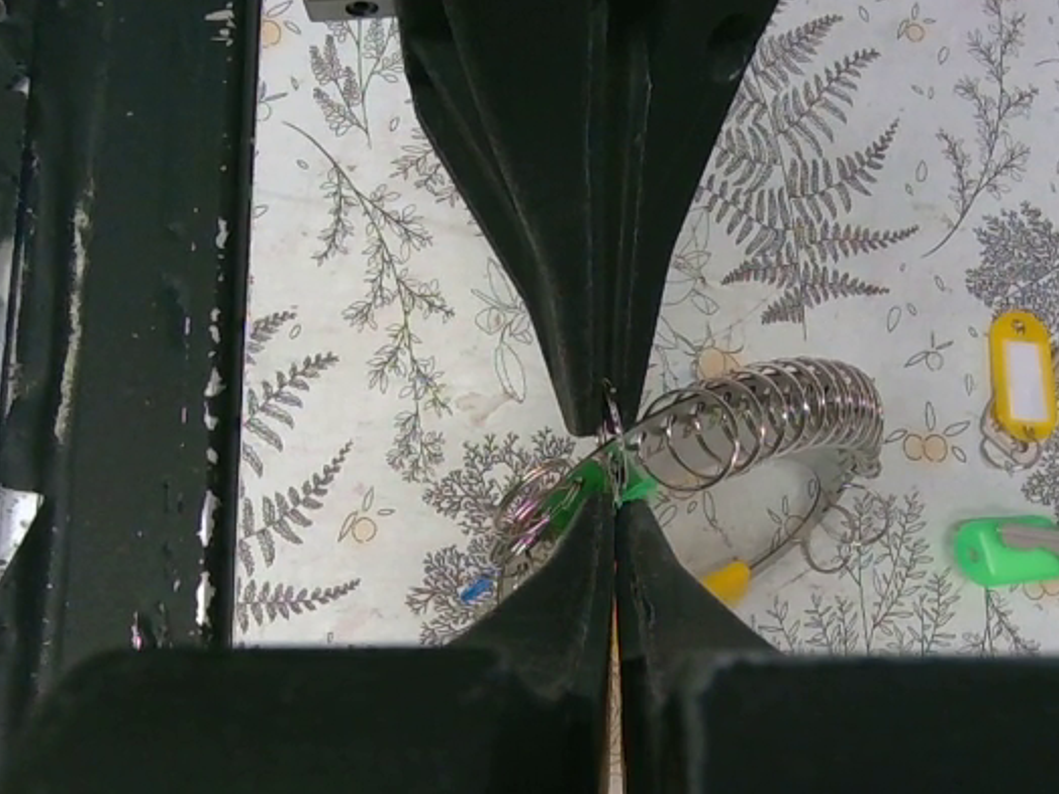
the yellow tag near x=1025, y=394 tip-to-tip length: 4.8 centimetres
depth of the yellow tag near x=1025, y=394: 27.5 centimetres
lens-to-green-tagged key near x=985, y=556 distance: 25.7 centimetres
